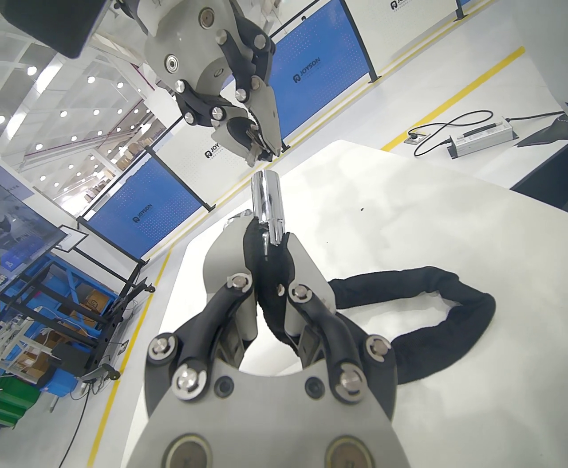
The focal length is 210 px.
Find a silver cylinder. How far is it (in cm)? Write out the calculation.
Location: (267, 197)
Endpoints: (253, 209), (282, 206)
Size in pixels = sqrt((282 - 253)**2 + (209 - 206)**2) = 29 px
Physical size ~ 1.8 cm
Distance from the camera = focal length * physical size / size in pixels = 210 * 1.8 / 29 = 13.0 cm
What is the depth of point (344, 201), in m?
0.393
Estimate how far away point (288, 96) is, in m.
2.657
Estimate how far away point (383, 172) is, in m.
0.387
